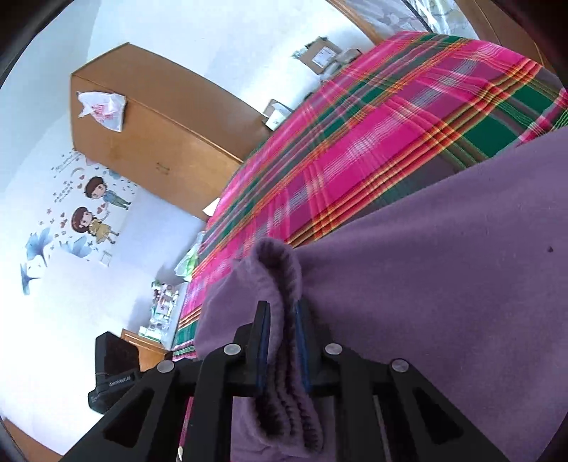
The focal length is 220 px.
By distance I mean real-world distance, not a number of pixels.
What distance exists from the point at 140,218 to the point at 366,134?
1723 millimetres

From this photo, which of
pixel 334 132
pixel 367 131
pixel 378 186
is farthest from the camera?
pixel 334 132

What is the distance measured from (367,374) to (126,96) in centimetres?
138.7

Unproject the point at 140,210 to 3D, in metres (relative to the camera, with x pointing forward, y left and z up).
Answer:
(1.442, 1.121, 0.300)

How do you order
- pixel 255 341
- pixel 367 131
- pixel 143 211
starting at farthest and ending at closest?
pixel 143 211
pixel 367 131
pixel 255 341

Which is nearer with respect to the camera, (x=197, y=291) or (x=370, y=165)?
(x=370, y=165)

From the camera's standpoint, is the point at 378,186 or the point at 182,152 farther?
the point at 182,152

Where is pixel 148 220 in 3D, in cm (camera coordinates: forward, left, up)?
(147.7, 104.9, 22.1)

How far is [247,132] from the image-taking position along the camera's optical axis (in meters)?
1.23

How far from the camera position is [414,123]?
0.501ft

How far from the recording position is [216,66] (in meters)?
1.03

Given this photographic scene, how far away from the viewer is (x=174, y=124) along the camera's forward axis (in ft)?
3.02

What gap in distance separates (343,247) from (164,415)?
12.7 centimetres

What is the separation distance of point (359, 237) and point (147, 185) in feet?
5.81

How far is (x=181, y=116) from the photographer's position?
3.091 ft

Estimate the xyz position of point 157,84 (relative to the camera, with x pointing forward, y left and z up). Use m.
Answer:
(0.857, 0.738, 0.974)

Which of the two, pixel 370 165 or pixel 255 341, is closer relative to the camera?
pixel 255 341

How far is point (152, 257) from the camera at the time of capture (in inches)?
56.69

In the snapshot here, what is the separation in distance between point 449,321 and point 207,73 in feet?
5.60

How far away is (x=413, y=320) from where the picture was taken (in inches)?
3.43

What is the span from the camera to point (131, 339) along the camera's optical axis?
3.488ft

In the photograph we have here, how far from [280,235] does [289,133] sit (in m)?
0.29

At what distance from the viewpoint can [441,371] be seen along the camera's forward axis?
66 millimetres
